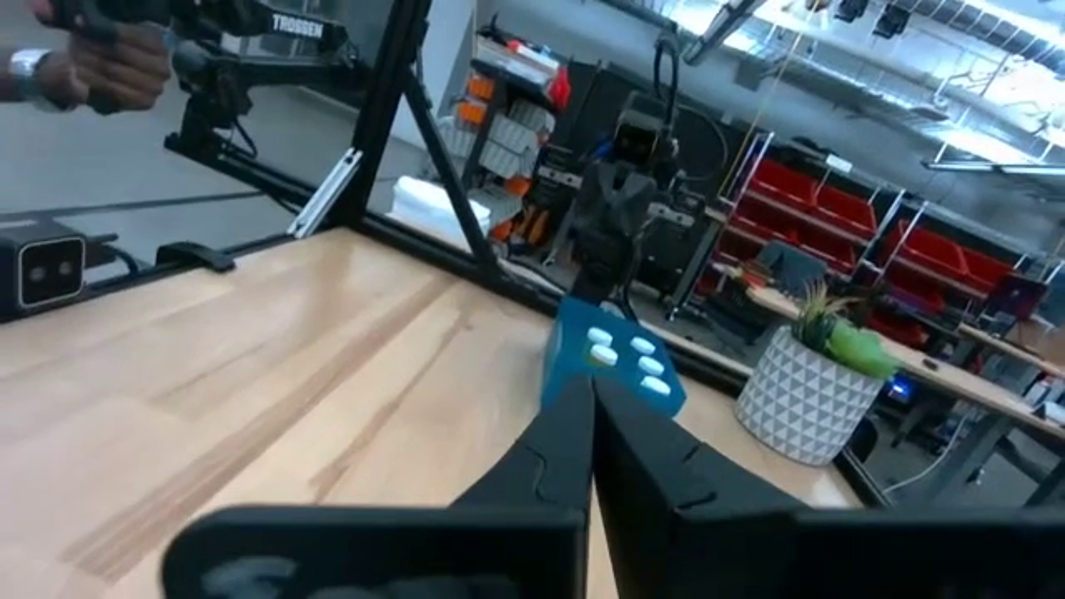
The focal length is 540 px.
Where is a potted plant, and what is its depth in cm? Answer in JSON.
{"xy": [826, 366], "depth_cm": 59.9}
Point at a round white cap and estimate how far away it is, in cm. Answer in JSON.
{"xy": [653, 383], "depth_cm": 49.6}
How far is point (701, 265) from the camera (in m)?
3.790
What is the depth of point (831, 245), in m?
4.019
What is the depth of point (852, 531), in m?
0.034
